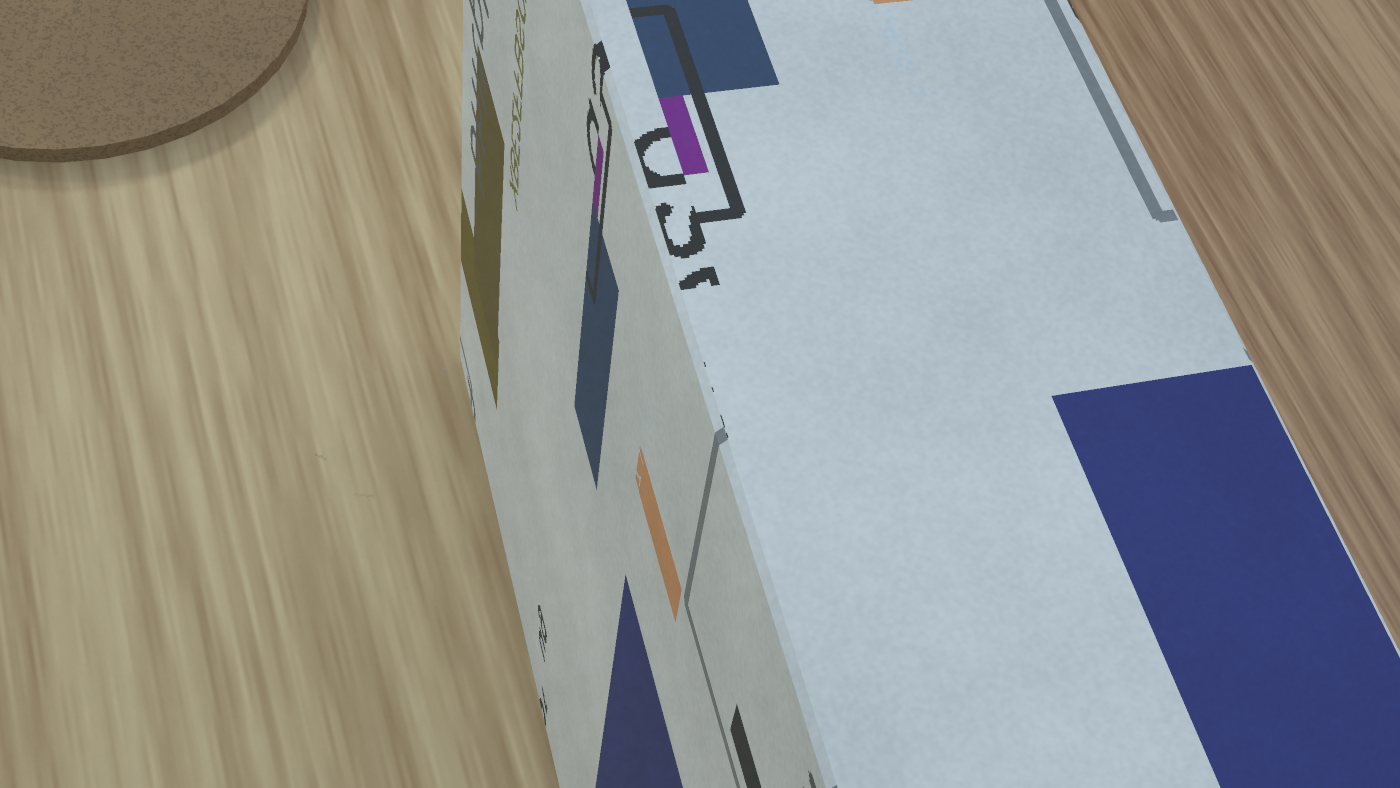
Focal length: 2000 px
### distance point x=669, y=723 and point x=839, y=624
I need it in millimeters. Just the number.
61

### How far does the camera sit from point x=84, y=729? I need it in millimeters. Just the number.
341

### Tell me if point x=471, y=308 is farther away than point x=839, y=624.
yep

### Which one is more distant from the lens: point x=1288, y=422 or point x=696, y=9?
point x=1288, y=422

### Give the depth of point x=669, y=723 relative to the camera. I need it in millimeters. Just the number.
238

